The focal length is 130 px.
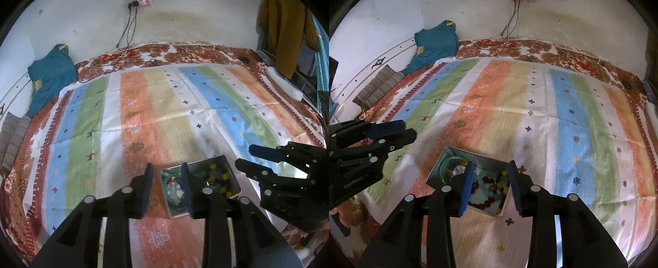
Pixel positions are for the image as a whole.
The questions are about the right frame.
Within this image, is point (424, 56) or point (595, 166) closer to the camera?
point (595, 166)

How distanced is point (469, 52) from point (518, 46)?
1.153 ft

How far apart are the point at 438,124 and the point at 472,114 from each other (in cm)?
10.9

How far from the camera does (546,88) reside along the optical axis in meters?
0.436

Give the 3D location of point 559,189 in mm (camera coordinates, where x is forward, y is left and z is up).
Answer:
(224, -141, -114)

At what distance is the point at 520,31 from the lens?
69.9 centimetres

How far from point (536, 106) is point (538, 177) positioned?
0.728 feet

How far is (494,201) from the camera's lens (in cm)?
22.3

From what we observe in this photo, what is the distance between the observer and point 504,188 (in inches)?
9.19

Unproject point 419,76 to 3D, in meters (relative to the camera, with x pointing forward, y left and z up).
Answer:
(0.622, 0.449, 0.358)

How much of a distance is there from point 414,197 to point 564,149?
1.048ft

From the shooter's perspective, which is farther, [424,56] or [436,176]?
[424,56]

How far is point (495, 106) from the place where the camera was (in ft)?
1.274

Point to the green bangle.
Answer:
[444, 164]

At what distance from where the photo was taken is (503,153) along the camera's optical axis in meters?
0.293

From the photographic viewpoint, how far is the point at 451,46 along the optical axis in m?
0.740

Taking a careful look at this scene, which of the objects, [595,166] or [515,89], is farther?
[515,89]

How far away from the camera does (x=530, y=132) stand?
1.051 ft
